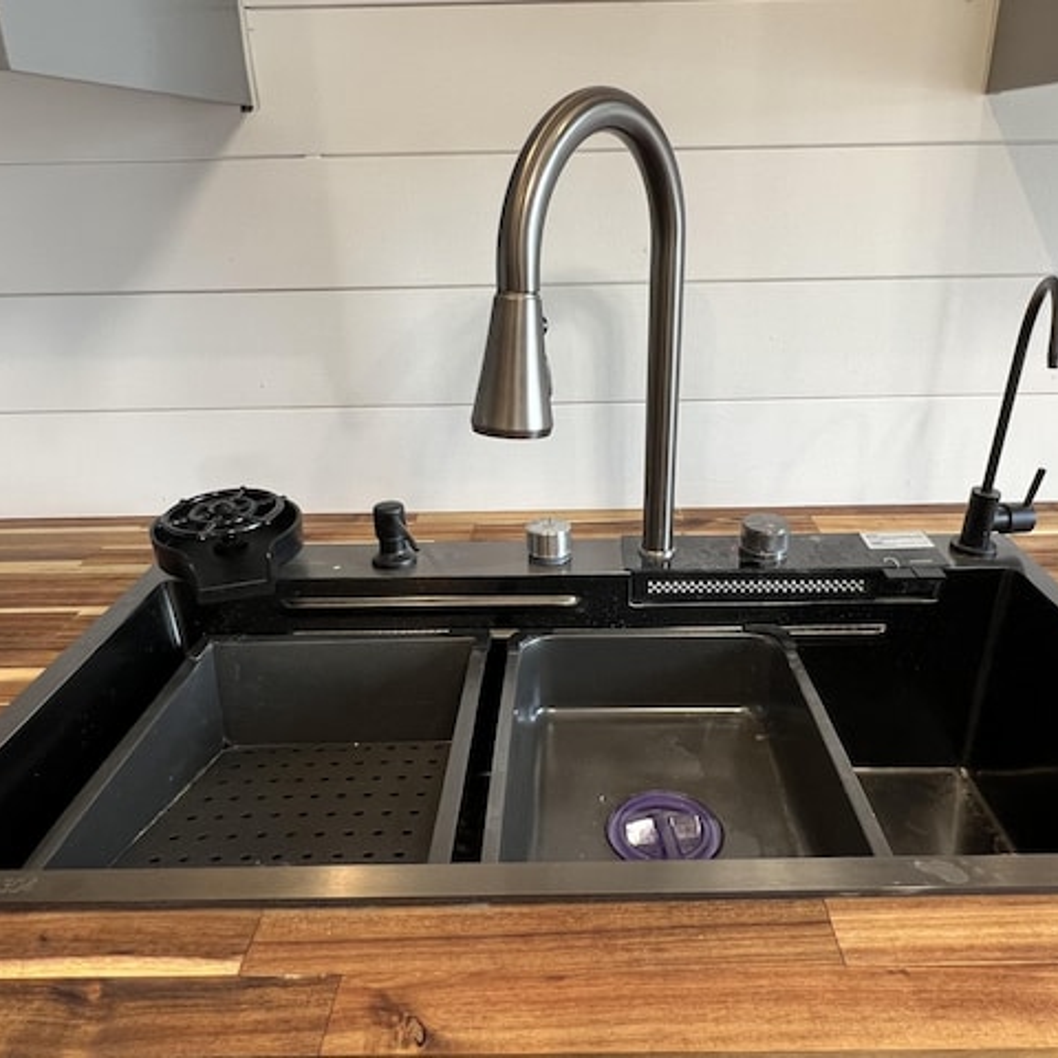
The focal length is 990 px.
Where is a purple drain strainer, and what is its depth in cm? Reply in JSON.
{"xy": [664, 827], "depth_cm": 83.1}
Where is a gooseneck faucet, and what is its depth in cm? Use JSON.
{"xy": [525, 314], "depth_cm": 71.6}
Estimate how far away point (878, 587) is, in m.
0.906
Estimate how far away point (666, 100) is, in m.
0.991
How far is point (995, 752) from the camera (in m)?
0.946
